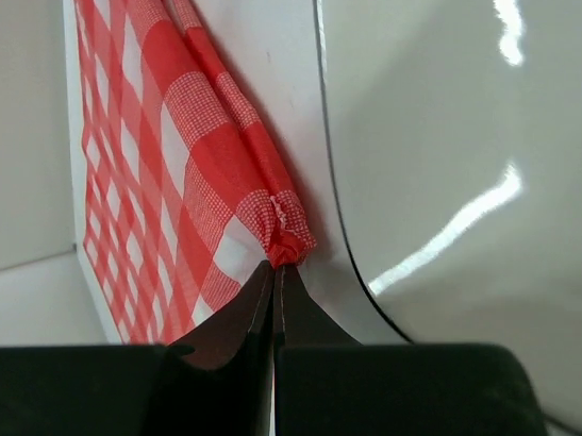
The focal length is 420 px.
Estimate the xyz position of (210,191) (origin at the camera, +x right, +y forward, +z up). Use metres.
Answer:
(-0.031, 0.161, 0.010)

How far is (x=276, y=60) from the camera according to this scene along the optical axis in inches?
5.69

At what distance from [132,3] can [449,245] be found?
181 mm

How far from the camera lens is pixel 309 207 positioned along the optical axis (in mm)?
152

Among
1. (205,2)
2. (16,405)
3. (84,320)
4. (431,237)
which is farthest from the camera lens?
(84,320)

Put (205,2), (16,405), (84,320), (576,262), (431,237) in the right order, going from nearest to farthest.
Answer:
(16,405)
(576,262)
(431,237)
(205,2)
(84,320)

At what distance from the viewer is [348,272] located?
0.14m

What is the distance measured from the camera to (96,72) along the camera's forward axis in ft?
1.01

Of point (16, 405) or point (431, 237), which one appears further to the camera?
point (431, 237)

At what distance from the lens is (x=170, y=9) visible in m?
0.19

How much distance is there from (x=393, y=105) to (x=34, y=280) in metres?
0.90

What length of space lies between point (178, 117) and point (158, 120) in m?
0.04

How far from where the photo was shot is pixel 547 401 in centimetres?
9.6

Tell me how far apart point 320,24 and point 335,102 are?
0.076 ft

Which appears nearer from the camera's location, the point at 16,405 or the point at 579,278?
the point at 16,405

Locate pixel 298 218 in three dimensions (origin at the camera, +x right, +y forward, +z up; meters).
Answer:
(0.002, 0.142, 0.000)

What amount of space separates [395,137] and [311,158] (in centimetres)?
3.7

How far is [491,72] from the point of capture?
0.09m

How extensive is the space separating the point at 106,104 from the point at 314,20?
0.23 meters

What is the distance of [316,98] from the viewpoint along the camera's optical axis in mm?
133

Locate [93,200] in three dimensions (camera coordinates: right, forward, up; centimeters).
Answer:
(-22.7, 48.0, 2.0)

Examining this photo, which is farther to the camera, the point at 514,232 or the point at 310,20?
the point at 310,20

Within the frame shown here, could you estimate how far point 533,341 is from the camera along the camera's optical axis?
0.313ft
